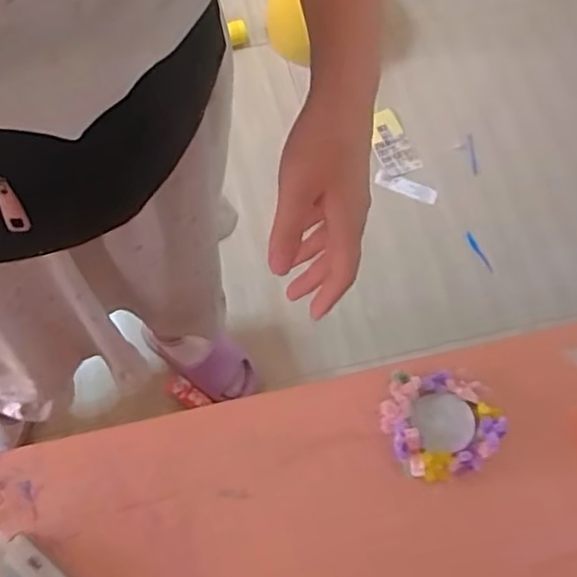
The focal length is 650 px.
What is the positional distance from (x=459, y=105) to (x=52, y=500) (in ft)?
4.37

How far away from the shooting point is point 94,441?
50.4 cm

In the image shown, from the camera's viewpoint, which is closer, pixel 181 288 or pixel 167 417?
pixel 167 417

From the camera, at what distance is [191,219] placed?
0.61 meters

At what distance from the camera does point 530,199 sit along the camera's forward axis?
4.815 ft

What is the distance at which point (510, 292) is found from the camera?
137.9 centimetres

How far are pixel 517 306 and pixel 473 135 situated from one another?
419 mm

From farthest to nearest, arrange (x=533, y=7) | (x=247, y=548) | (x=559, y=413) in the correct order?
(x=533, y=7), (x=559, y=413), (x=247, y=548)

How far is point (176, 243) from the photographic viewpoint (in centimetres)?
61.6

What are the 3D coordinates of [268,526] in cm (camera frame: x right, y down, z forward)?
(-1.6, 17.9, 49.7)

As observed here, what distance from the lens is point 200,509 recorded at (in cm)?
49.9

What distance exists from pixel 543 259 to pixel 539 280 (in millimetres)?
52

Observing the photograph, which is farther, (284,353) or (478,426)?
(284,353)

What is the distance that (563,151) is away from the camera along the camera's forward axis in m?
1.53

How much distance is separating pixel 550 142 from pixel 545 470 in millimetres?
1176

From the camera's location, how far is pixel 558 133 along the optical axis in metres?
1.56

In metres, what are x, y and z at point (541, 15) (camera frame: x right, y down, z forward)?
(0.716, -0.779, 1.870)

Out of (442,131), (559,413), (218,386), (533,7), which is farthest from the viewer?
(533,7)

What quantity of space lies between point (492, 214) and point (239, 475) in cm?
111.8

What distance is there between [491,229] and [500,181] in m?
0.12

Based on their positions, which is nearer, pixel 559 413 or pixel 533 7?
pixel 559 413

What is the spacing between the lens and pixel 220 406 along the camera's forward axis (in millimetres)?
511

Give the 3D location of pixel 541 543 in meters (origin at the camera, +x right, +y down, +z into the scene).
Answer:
(0.190, 0.193, 0.518)
